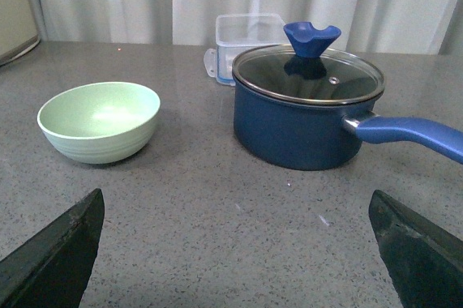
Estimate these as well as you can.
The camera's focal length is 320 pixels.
fingertip distance (the green bowl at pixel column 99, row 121):
350 millimeters
fingertip-to-long blue handle lateral offset:
159 millimeters right
depth reading for the long blue handle:
260 millimeters
the dark navy pot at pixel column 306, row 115 L/R of the gripper:
right
